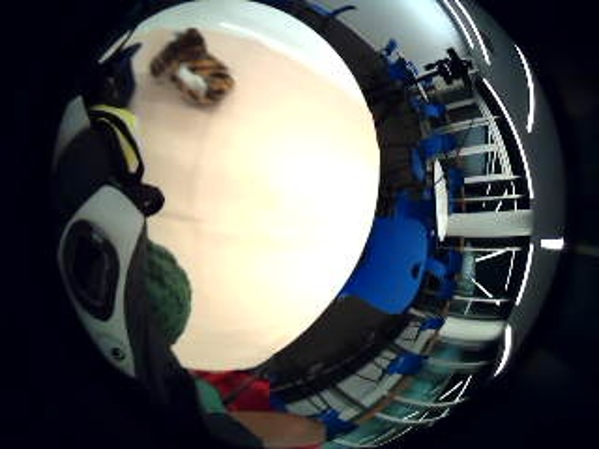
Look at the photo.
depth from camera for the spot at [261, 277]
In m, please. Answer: approximately 0.236 m
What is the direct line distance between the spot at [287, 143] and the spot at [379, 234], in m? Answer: approximately 0.670 m
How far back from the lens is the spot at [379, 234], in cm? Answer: approximately 69.9 cm
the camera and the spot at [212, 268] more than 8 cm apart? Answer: yes
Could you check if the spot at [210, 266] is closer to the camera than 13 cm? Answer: no
